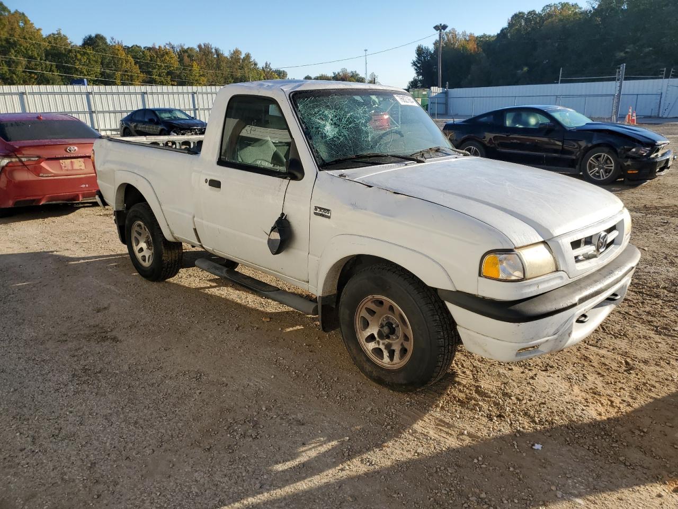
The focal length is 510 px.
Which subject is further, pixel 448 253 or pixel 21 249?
pixel 21 249

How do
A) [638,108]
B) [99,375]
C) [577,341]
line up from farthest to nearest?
[638,108]
[99,375]
[577,341]

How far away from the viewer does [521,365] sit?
387 centimetres

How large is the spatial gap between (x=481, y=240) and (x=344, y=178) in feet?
3.56

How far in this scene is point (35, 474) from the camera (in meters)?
2.78

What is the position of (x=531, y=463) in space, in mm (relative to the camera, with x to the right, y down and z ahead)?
(1049, 1139, 2799)

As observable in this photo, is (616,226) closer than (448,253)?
No

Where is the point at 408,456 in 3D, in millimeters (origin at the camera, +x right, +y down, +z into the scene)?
(392, 1135, 2893)

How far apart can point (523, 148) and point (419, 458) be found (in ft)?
32.1

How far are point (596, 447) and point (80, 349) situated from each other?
12.6ft

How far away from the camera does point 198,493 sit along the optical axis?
2625 mm

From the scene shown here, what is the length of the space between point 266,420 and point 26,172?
690cm

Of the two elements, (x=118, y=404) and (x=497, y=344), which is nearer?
(x=497, y=344)

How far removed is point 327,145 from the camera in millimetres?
3740

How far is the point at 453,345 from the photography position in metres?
3.12

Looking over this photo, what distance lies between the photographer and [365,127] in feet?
13.1

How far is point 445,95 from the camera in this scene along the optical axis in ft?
150

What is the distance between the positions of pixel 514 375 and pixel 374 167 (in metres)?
1.82

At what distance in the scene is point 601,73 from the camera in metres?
68.9

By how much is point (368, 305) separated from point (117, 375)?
1.97 m

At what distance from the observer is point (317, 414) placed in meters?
3.29

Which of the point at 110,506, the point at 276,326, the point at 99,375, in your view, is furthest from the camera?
the point at 276,326

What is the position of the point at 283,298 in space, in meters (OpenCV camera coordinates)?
(-0.43, 0.34, 3.96)
